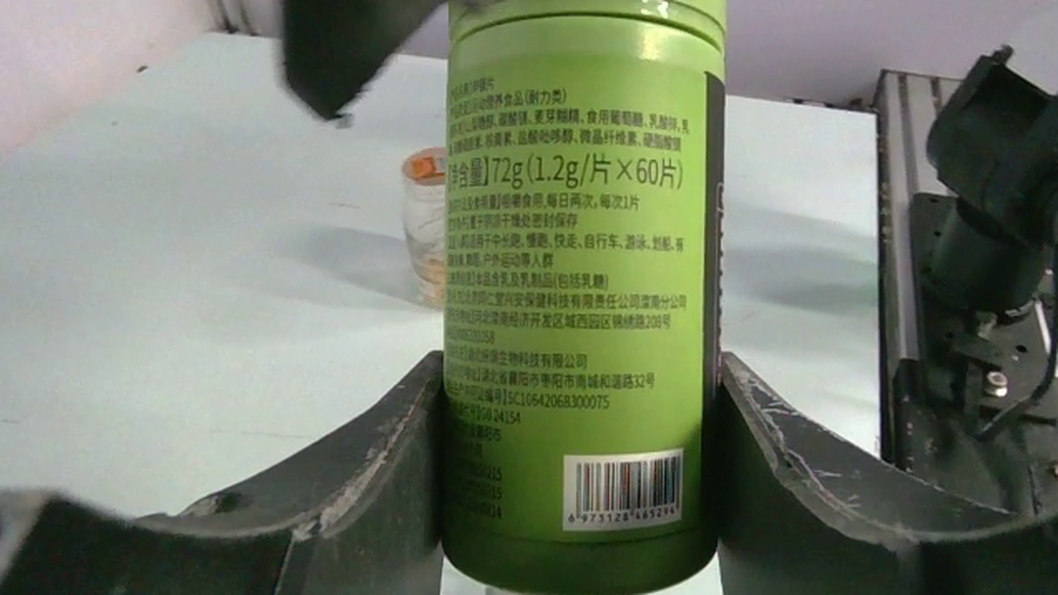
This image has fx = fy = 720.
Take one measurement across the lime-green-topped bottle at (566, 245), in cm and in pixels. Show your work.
Actual size ≈ 4.4 cm
Opposite edges: (447, 244), (718, 248)
Size in the image = sqrt((718 - 447)^2 + (248 - 244)^2) = 271 px
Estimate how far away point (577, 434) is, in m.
0.107
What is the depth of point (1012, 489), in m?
0.357
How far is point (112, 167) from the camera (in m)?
0.580
